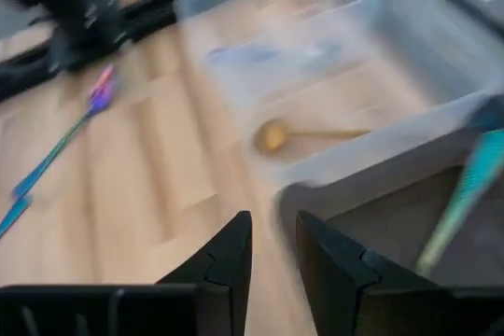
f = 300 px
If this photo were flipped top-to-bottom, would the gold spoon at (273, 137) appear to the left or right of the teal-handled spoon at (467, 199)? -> left
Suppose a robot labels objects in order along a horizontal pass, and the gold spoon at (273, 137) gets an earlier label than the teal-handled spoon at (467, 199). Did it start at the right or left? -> left
